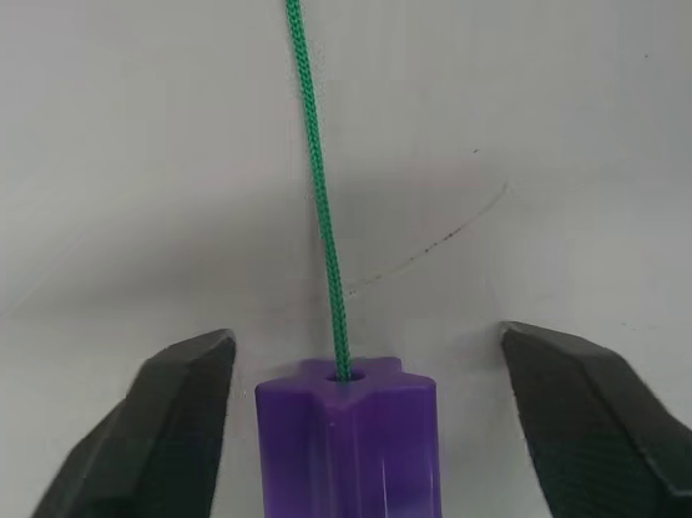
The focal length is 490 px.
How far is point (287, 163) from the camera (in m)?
0.103
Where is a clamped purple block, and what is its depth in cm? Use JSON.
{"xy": [348, 448], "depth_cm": 8.0}
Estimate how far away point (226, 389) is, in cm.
9.4
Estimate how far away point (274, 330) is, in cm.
10.8
